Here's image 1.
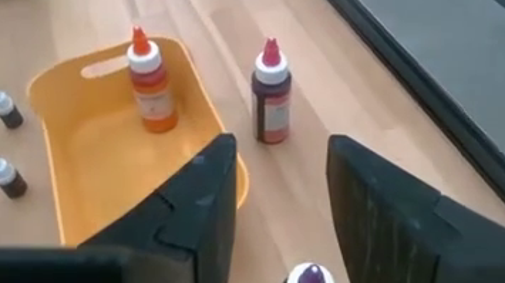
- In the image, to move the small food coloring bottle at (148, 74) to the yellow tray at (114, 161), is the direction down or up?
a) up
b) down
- b) down
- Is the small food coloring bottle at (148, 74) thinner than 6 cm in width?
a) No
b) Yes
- b) Yes
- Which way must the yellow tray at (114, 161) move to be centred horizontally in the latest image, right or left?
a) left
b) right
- b) right
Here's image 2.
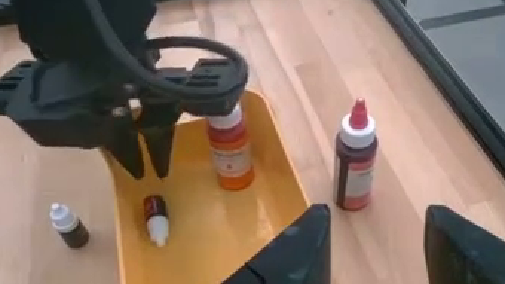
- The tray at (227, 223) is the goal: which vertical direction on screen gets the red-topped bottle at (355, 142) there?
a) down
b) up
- a) down
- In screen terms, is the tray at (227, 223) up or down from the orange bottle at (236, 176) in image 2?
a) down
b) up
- a) down
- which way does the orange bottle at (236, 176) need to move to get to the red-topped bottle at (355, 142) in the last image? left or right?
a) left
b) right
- b) right
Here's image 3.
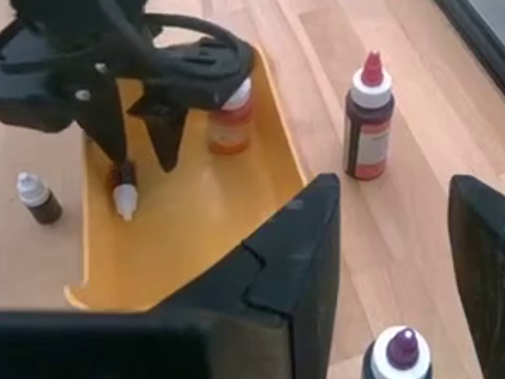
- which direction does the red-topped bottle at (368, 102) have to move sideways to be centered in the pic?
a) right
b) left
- b) left
